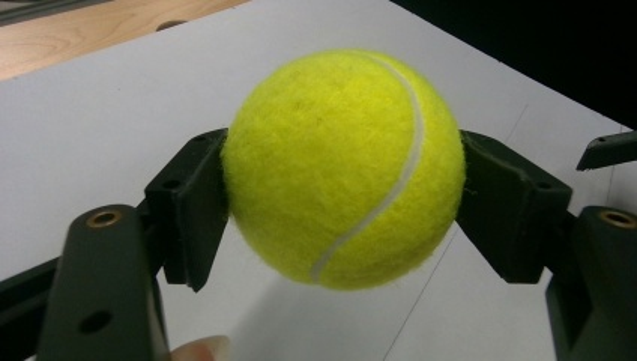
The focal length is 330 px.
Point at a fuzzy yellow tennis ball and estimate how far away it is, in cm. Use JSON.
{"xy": [343, 155], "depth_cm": 7.5}
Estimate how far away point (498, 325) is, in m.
0.192
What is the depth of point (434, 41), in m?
0.400
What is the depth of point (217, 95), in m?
0.255
